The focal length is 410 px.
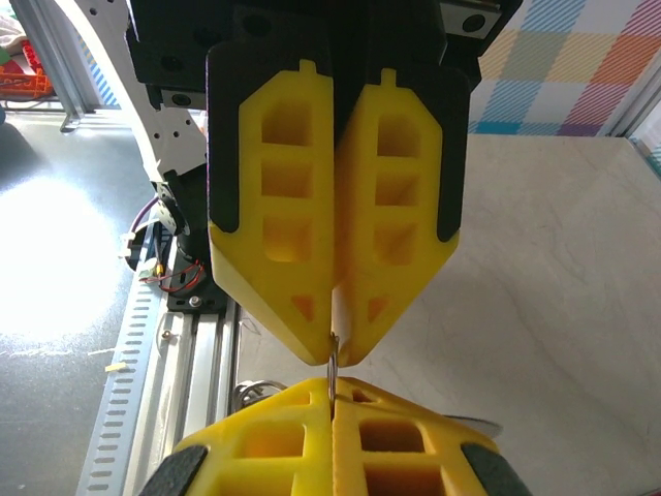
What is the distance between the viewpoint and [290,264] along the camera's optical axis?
0.086m

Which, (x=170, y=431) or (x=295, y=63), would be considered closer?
(x=295, y=63)

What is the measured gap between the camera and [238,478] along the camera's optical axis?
0.059 meters

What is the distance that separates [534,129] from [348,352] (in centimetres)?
88.1

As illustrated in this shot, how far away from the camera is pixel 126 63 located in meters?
0.360

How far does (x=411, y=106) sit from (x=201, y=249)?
434mm

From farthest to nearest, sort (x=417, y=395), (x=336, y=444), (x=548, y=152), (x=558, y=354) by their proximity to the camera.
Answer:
(x=548, y=152), (x=558, y=354), (x=417, y=395), (x=336, y=444)

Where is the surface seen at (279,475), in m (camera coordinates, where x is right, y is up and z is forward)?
(-0.007, -0.033, 0.059)

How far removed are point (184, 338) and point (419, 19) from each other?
445 millimetres

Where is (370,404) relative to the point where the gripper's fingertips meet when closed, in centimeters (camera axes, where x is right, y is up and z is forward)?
(0.7, 0.6, -1.6)

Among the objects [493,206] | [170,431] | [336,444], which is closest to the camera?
[336,444]

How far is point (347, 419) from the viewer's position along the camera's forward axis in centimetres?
7.2

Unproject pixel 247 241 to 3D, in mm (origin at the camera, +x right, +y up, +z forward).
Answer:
(-16, 2, 83)

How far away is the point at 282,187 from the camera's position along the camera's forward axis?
8.9 cm

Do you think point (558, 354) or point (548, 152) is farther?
point (548, 152)

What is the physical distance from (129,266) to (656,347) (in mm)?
674

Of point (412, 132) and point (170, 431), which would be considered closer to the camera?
point (412, 132)

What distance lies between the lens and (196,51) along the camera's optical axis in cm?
10.3

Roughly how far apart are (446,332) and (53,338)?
0.459m

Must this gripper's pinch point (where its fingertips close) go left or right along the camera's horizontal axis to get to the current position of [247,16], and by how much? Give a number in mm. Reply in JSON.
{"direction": "left", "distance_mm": 19}

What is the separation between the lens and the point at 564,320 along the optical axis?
20.37 inches

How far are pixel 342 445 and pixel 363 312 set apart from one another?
0.105 feet

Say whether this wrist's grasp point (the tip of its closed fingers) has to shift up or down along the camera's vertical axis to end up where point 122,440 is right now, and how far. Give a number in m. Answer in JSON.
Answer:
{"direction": "down", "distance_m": 0.155}

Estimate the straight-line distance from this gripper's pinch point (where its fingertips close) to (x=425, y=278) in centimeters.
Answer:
3.5

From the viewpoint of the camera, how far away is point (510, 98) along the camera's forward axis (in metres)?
0.756

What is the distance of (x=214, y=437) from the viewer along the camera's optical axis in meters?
0.067

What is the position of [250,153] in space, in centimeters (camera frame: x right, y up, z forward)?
(-1.5, 2.0, 8.3)
